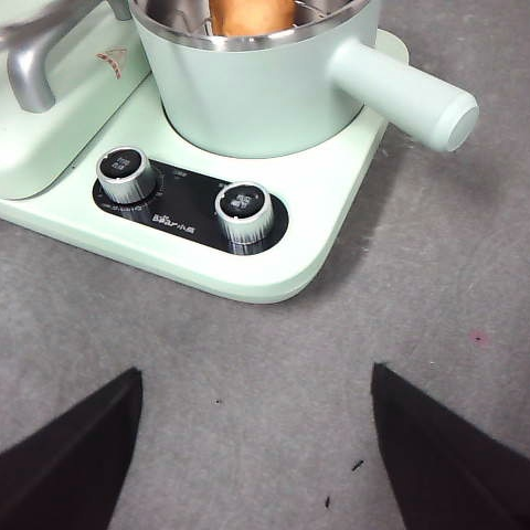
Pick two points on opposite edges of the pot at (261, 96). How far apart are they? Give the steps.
Real span ~ 17.4 cm
Opposite edges: (155, 78), (437, 78)
Span in the image = 437 - 155 = 282 px
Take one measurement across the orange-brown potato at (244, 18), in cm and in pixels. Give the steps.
Real span ~ 5.3 cm
Opposite edges: (212, 18), (293, 18)
Span in the image = 293 - 212 = 81 px
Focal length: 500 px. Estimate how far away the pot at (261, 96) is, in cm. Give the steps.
Distance from the camera = focal length * real span / span in the image = 500 * 17.4 / 282 = 30.9 cm
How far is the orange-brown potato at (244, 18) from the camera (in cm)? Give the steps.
Distance from the camera = focal length * real span / span in the image = 500 * 5.3 / 81 = 32.7 cm
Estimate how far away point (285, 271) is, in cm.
28.4
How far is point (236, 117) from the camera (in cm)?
30.6
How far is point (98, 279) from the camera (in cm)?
36.1
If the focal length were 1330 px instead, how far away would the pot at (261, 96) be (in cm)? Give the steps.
Distance from the camera = focal length * real span / span in the image = 1330 * 17.4 / 282 = 82.1 cm
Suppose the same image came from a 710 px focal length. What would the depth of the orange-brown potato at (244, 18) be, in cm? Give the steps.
Distance from the camera = focal length * real span / span in the image = 710 * 5.3 / 81 = 46.5 cm
